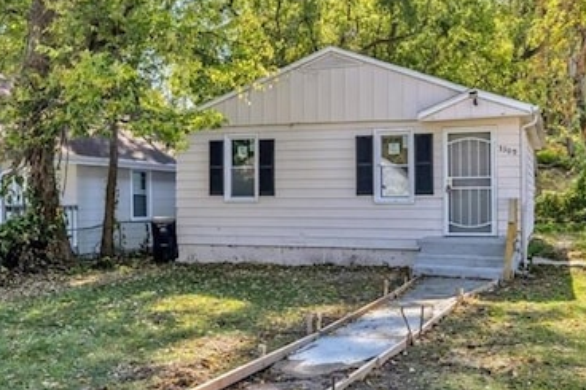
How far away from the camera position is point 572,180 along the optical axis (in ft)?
84.8

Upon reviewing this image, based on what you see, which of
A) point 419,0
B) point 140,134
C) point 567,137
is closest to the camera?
point 140,134

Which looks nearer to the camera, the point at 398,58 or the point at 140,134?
the point at 140,134

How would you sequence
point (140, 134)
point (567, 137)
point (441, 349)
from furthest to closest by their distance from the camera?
point (567, 137), point (140, 134), point (441, 349)

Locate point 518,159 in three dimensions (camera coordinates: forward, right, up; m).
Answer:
(10.95, 3.58, 0.55)

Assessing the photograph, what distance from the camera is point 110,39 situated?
10.6 meters

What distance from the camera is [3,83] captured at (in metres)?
17.2

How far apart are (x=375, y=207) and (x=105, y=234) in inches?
204

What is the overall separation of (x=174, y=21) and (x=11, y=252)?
4491 millimetres

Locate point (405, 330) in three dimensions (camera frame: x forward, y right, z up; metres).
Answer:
(6.65, 1.10, -1.32)

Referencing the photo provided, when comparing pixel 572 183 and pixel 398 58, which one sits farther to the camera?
pixel 572 183

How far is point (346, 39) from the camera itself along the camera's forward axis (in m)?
17.8

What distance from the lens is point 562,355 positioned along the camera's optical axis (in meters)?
5.66

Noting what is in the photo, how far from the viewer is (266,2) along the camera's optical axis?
16.0 metres

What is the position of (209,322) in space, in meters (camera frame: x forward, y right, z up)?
(7.35, -0.89, -1.36)

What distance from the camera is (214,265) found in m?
12.6

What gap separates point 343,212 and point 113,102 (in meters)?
4.27

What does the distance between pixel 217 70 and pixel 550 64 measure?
970 centimetres

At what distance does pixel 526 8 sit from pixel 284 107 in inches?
256

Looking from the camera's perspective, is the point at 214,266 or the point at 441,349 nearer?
the point at 441,349

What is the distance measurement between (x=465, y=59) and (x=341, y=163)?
22.2 ft

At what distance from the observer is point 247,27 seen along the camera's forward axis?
1477 cm

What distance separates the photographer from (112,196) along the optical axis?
44.0 ft
